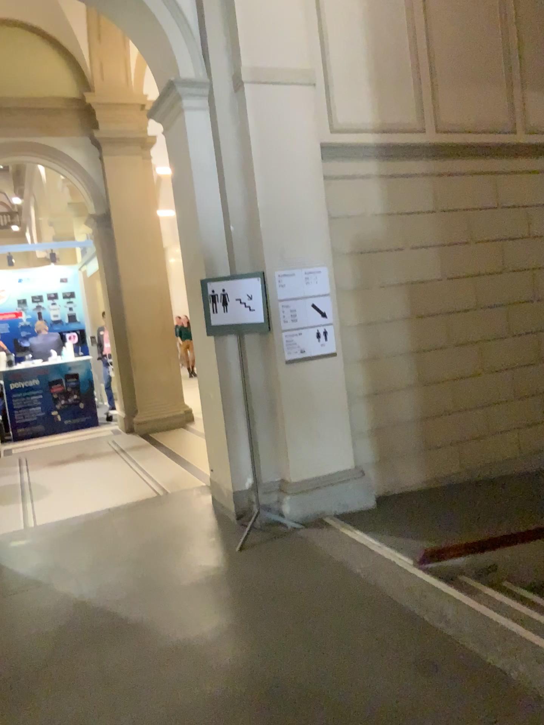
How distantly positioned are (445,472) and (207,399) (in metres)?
2.04

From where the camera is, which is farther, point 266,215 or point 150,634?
point 266,215

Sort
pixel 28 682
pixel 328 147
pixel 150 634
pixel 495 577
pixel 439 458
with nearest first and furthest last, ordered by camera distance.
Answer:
pixel 28 682 < pixel 150 634 < pixel 495 577 < pixel 328 147 < pixel 439 458

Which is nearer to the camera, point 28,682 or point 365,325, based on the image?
point 28,682

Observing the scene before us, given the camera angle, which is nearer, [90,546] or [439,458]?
[90,546]

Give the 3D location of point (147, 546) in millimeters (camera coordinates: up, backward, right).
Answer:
(-1304, -4234, -880)

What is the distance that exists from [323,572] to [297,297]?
190 cm

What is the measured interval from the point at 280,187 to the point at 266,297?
0.80 metres

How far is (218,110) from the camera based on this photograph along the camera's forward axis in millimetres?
4344

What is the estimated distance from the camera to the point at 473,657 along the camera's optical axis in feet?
8.35

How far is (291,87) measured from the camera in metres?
4.32

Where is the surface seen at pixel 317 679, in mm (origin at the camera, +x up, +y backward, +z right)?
(-1326, -2512, 184)

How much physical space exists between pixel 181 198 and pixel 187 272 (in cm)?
55

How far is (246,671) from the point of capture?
8.63 feet

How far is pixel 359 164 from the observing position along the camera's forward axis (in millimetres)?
4746

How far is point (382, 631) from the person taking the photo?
9.21 ft

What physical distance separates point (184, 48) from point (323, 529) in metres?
3.53

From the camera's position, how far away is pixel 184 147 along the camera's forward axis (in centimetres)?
448

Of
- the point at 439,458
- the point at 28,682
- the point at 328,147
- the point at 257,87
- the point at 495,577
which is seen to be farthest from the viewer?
the point at 439,458

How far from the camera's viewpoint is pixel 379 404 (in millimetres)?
4863

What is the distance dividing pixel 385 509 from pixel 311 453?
687mm

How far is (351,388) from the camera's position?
4637 millimetres

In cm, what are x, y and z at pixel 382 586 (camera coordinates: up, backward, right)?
(-121, -324, 59)
